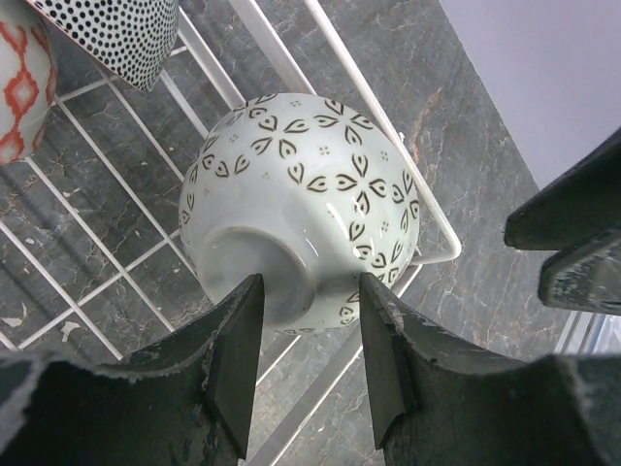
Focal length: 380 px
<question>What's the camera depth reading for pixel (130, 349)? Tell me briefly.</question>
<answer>Somewhere near 218 millimetres.</answer>
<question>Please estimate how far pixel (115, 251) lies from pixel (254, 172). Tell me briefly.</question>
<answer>Somewhere around 132 millimetres.</answer>
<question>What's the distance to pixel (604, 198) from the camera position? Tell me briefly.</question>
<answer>132 millimetres from the camera.</answer>
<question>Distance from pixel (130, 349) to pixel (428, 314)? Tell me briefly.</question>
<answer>Just about 251 millimetres.</answer>
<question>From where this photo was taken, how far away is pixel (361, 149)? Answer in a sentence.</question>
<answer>The camera is 146 millimetres from pixel (361, 149).</answer>
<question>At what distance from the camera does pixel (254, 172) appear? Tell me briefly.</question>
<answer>Looks like 140 millimetres.</answer>
